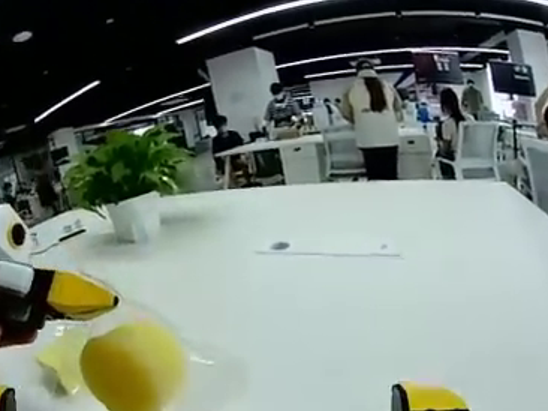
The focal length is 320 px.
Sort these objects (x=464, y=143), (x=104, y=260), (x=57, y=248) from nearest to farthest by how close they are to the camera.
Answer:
1. (x=104, y=260)
2. (x=57, y=248)
3. (x=464, y=143)

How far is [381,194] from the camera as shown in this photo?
3.072 feet

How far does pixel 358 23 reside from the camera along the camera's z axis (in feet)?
16.056

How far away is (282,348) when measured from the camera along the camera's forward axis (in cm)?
34.8

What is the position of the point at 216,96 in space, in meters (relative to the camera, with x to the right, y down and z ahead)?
(-0.964, -1.999, 5.462)

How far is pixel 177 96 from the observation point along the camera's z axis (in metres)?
5.432

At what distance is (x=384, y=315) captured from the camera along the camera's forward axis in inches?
14.96

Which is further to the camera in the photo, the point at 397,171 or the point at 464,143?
the point at 397,171

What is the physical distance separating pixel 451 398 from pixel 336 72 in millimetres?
6688

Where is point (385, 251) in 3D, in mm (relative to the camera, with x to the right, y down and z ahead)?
(210, 77, 560)

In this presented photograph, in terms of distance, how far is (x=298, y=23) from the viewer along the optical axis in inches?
179.26

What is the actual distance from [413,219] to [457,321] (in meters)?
0.381

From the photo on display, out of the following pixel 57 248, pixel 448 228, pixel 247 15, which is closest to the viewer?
pixel 448 228

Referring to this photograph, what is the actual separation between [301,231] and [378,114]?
2.098m

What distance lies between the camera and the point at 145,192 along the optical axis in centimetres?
81.4

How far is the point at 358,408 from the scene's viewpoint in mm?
245

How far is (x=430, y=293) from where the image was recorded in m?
0.409

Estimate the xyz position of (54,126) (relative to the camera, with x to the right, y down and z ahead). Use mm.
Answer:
(-3991, -1667, 4790)

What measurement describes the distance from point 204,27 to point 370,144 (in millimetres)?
2870

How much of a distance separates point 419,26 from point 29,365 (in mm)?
6498

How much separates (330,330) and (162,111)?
5.775m

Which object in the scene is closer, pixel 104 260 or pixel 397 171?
pixel 104 260

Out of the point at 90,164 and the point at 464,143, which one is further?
the point at 464,143
